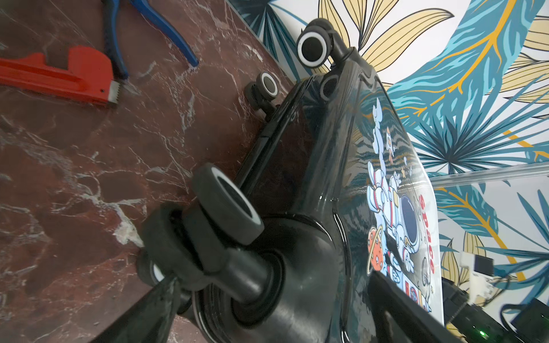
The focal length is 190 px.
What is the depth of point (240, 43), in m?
0.423
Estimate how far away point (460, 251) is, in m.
0.681
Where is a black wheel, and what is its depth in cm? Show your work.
Location: (313, 39)
Opposite edges: (297, 47), (332, 47)
Span in the image = 332 − 297 = 35 px
Actual span ≈ 5.3 cm
Distance = focal length × actual span / span in the image = 190 × 5.3 / 35 = 28.8 cm
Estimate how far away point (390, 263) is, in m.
0.214
